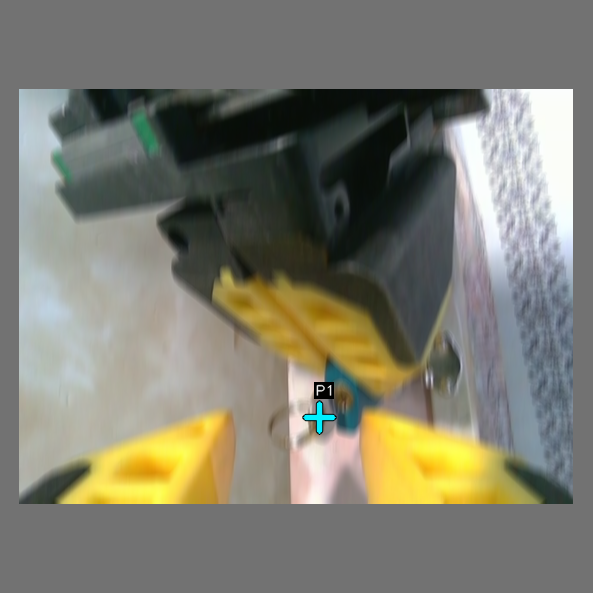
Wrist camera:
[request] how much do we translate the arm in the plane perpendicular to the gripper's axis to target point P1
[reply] Right: 6mm and up: 1mm
